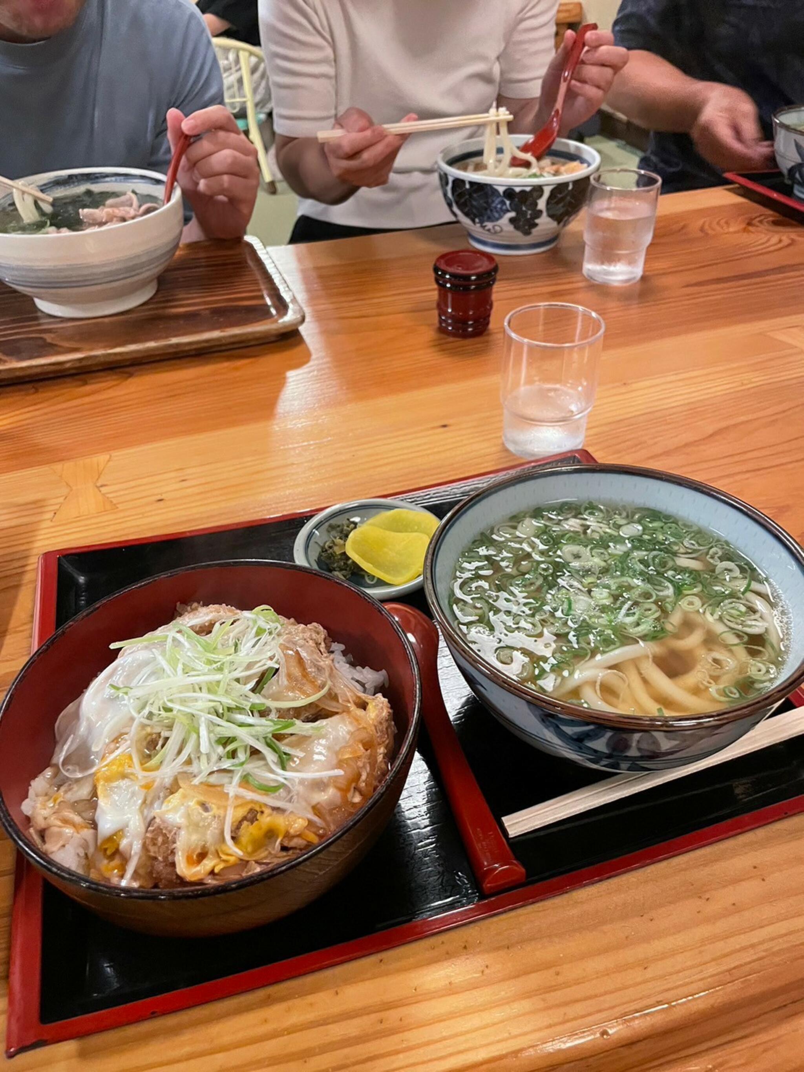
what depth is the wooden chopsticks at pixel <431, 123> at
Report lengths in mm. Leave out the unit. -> 1034
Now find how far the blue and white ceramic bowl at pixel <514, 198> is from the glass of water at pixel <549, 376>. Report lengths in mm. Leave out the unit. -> 267
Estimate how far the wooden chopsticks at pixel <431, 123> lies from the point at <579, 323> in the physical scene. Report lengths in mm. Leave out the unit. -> 296
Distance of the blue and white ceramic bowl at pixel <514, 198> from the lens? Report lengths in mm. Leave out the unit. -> 1015
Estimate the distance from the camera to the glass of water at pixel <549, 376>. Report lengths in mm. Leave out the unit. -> 831
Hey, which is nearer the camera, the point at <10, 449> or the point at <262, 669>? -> point at <262, 669>
